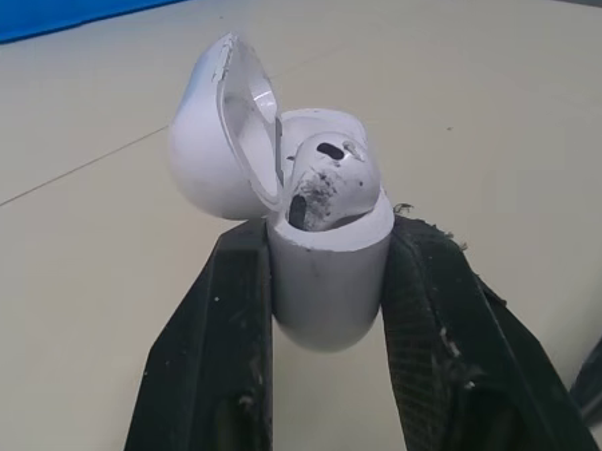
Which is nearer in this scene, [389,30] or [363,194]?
[363,194]

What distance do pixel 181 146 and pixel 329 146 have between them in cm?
2.2

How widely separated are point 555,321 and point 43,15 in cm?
44.7

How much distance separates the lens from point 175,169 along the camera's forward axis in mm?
77

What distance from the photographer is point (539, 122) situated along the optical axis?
313mm

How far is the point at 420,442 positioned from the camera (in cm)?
7.2

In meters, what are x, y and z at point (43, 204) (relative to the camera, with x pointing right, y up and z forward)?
(-0.121, 0.010, 0.242)

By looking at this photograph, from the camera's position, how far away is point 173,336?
0.07 metres

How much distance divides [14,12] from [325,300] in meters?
0.45

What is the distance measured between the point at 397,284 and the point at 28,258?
18.5cm

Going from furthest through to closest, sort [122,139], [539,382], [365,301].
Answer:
[122,139] → [365,301] → [539,382]

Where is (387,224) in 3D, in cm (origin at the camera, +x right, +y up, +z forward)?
(1.3, 0.0, 7.8)

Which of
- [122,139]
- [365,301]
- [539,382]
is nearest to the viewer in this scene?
[539,382]

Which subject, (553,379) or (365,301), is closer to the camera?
(553,379)

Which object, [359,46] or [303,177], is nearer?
[303,177]

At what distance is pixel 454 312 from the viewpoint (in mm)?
67

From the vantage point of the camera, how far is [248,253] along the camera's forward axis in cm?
7.5

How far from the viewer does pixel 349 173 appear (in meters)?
0.08

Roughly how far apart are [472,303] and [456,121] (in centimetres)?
26.6

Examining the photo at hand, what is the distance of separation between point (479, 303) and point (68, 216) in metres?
0.21

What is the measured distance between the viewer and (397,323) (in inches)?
3.08

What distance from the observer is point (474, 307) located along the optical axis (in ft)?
0.22

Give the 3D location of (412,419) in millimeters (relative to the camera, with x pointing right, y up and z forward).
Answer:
(15, -26, 74)
